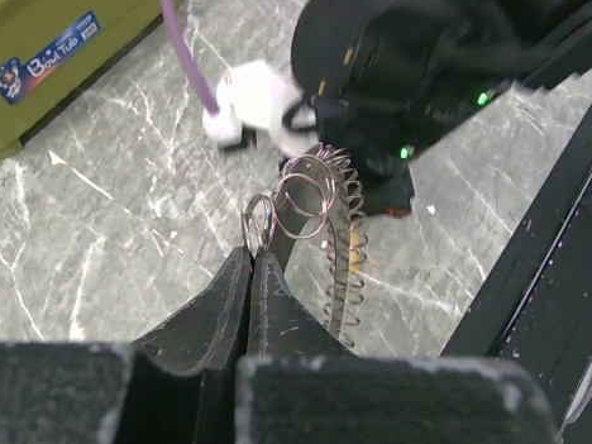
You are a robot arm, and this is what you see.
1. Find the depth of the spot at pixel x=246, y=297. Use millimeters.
106
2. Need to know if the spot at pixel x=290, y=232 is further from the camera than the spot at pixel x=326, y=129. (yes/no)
no
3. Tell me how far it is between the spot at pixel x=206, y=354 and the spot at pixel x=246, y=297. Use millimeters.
32
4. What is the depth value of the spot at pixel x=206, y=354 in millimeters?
75
